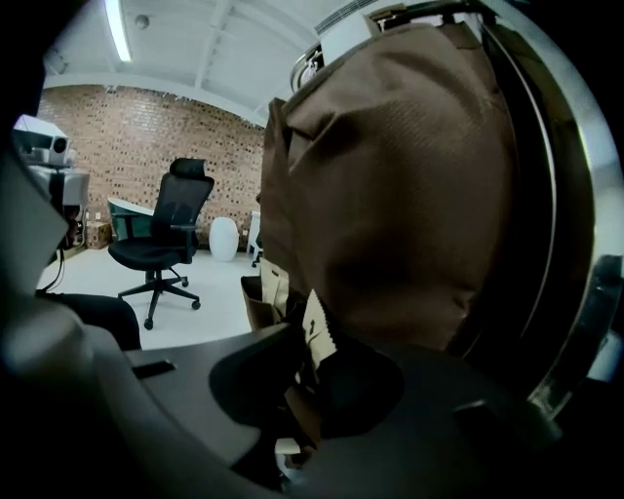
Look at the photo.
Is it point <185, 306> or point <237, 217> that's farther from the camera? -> point <237, 217>
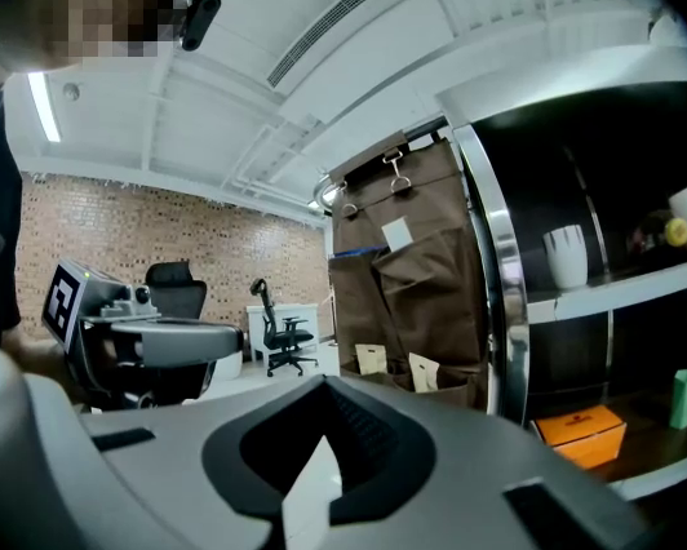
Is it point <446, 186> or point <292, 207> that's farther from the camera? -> point <292, 207>
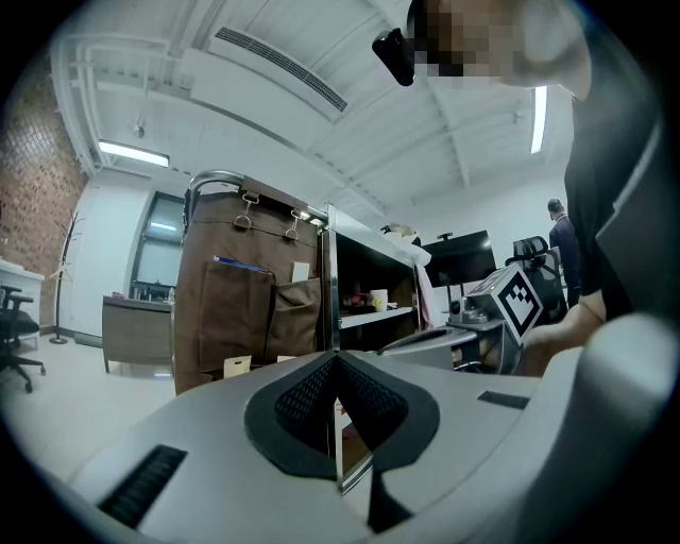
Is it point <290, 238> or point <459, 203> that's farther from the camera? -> point <459, 203>
